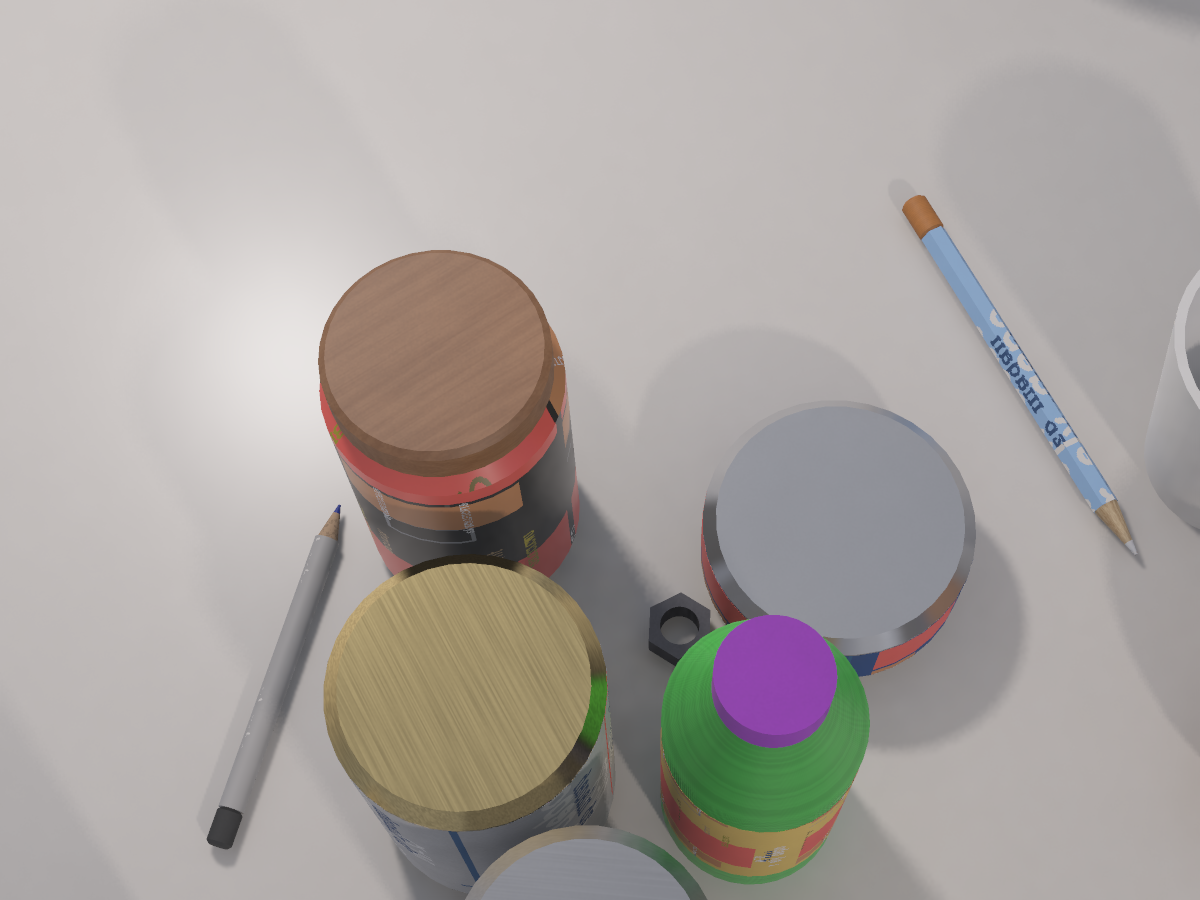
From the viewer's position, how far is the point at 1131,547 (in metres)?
0.585

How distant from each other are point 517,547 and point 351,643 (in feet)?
0.280

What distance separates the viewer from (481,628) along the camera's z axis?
1.547 feet

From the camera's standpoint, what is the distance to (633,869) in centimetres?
43.4

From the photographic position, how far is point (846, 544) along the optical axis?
21.93 inches

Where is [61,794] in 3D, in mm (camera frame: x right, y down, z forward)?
(-170, 108, 569)

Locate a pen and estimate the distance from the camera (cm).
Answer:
[275,686], 57.2 cm

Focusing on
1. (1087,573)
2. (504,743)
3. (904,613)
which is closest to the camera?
(504,743)

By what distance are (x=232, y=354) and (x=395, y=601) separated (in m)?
0.185

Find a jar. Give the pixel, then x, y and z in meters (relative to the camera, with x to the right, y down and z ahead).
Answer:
(451,412), at (-0.039, -0.010, 0.479)

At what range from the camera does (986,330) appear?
615mm

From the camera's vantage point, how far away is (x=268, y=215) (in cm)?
64.9

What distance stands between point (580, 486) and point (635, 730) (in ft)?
0.280

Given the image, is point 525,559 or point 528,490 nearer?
point 528,490

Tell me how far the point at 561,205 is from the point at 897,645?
0.205m

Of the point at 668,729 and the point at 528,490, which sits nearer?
the point at 668,729

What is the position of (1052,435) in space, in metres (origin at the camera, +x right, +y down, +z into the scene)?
(0.150, -0.005, 0.599)

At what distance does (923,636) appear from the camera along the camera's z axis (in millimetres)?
557

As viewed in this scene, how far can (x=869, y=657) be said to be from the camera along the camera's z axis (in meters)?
0.552
